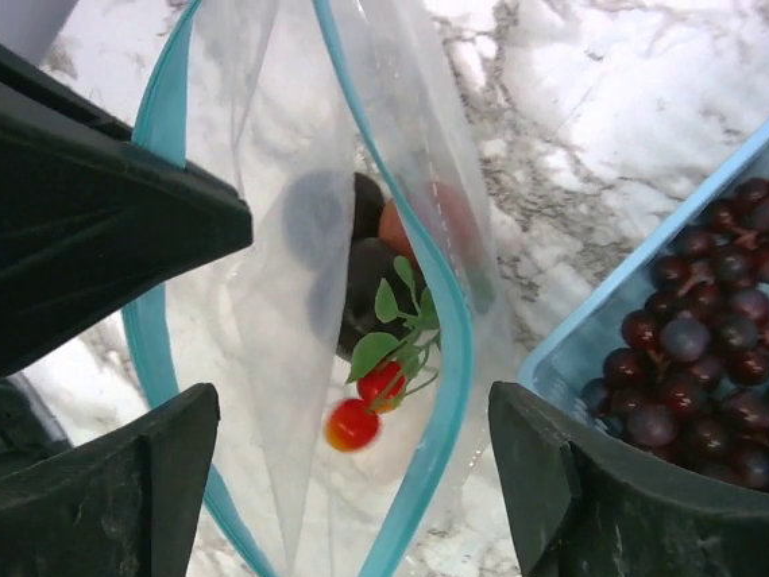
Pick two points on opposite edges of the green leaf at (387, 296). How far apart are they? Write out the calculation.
Actual span ~ 2.3 cm
Opposite edges: (387, 281), (387, 322)
Apparent span = 322 - 281 = 41 px
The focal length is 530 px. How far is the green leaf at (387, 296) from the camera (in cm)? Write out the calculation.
Distance = focal length * actual span / apparent span = 530 * 2.3 / 41 = 29.7 cm
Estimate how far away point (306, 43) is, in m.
0.36
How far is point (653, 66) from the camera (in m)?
0.29
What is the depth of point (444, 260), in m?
0.16
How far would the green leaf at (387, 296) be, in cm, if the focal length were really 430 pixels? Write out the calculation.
Distance = focal length * actual span / apparent span = 430 * 2.3 / 41 = 24.1 cm
